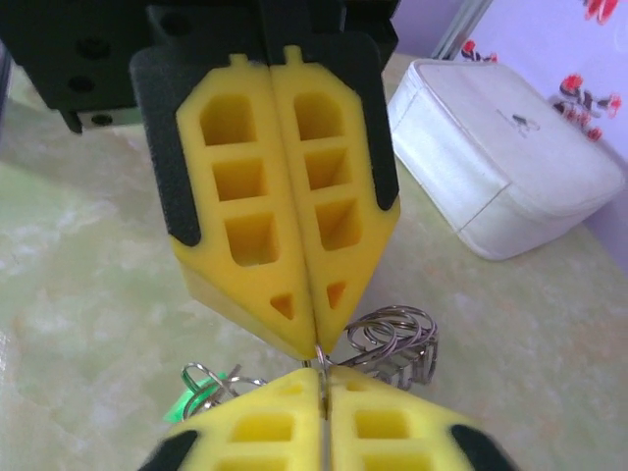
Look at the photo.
the surface at [552, 89] depth	63.0cm
distance from the surface at [552, 89] to the surface at [348, 241]	70.7cm
measured depth of the surface at [348, 241]	9.0cm
closer to camera (the surface at [278, 136] vs the surface at [442, 137])	the surface at [278, 136]
camera distance difference the surface at [538, 372] vs the surface at [369, 378]	28.6cm
distance from camera to the surface at [231, 138]	8.4cm
